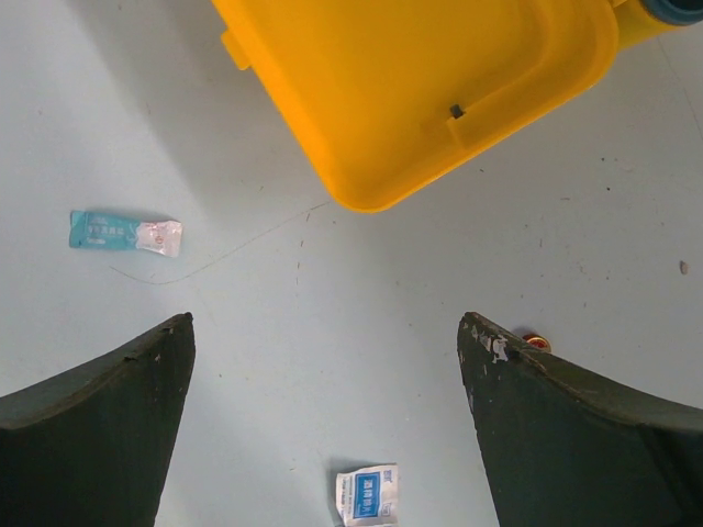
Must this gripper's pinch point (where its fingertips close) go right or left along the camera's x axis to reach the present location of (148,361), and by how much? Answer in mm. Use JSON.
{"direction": "left", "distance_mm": 39}

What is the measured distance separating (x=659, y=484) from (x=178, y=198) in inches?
12.14

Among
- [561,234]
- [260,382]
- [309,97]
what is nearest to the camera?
[309,97]

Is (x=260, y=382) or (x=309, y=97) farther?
(x=260, y=382)

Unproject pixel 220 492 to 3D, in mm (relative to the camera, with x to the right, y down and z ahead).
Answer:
(-98, 170, 345)

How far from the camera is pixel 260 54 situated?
9.59 inches

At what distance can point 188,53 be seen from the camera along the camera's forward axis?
1.007 ft

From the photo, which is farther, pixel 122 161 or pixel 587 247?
pixel 587 247

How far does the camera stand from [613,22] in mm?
223

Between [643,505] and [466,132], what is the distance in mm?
208

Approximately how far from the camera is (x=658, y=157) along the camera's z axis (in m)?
0.37

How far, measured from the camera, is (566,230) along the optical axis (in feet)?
1.19

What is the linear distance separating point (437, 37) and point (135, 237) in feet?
0.73

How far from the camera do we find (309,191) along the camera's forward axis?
0.33 metres

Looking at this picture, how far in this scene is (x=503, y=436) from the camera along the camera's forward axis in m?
0.11

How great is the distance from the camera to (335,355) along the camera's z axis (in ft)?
1.14

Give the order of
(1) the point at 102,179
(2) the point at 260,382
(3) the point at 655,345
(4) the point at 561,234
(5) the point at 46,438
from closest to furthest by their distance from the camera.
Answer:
(5) the point at 46,438
(1) the point at 102,179
(2) the point at 260,382
(4) the point at 561,234
(3) the point at 655,345

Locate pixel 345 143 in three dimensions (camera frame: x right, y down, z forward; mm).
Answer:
(-4, -65, 256)

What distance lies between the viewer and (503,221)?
355mm

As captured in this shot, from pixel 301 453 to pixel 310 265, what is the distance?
14.2 centimetres

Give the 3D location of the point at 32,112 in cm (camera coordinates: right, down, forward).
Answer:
(-20.8, -9.8, 29.5)

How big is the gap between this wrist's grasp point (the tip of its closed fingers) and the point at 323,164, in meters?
0.13

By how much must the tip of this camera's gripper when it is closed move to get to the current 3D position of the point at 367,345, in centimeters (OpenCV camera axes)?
(2.0, 4.1, 20.1)

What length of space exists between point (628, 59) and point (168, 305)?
0.38 metres

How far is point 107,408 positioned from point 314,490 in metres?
0.30

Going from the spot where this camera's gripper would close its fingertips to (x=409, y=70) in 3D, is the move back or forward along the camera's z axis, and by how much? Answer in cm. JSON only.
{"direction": "forward", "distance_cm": 10.2}
